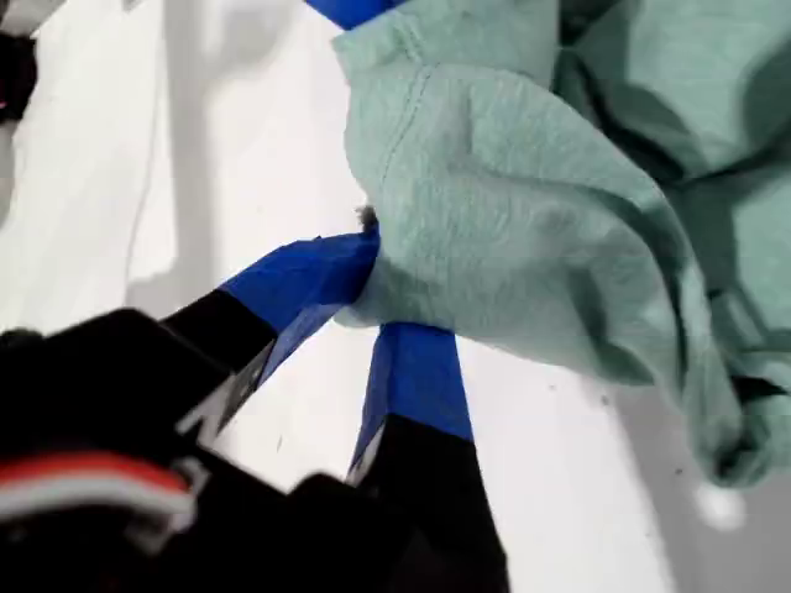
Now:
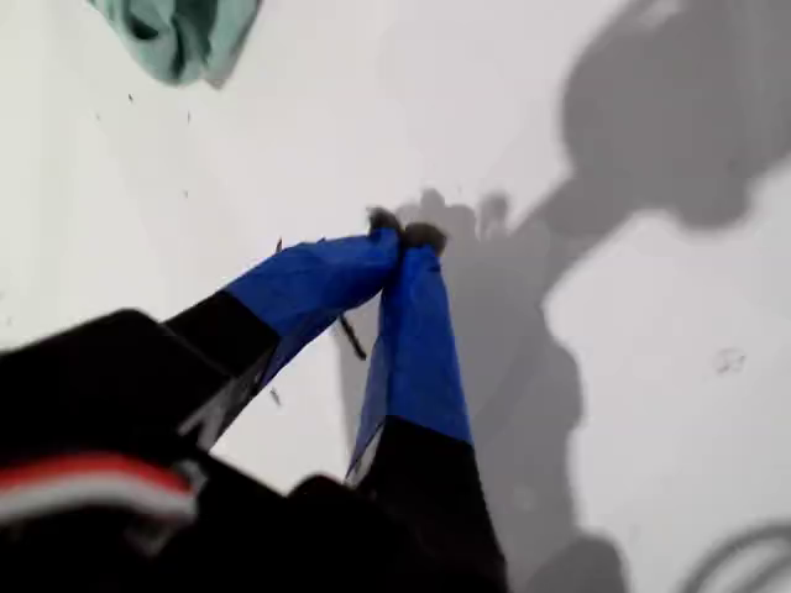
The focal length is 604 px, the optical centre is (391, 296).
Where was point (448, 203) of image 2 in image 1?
out of view
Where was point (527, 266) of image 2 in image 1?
out of view
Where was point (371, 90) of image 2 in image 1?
out of view
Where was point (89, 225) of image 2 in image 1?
[521, 469]
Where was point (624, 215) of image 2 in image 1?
out of view
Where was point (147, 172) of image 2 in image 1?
[612, 475]
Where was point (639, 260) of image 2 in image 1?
out of view
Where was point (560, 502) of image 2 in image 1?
out of view
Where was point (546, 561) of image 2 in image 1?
out of view
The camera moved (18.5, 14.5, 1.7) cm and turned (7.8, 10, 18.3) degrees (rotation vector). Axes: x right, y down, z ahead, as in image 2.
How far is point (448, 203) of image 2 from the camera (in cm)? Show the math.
Match in image 1: out of view, so can't triangulate
Depth by eye: about 20.0 cm
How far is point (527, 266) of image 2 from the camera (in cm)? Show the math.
Match in image 1: out of view, so can't triangulate
Depth by eye: about 19.0 cm
